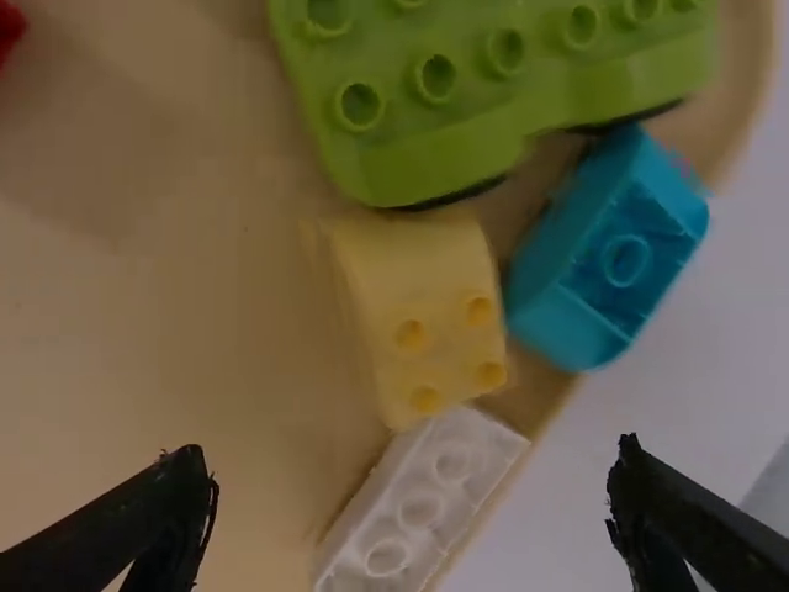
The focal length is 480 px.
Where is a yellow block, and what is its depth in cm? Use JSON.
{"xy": [433, 326], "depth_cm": 10.5}
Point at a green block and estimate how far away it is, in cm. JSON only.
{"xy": [419, 99], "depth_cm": 9.0}
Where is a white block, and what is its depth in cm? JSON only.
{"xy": [424, 501], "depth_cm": 13.0}
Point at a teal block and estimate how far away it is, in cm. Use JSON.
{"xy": [609, 247], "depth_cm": 11.5}
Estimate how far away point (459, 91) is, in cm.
9.1
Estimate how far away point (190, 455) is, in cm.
9.0
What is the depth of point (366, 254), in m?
0.102
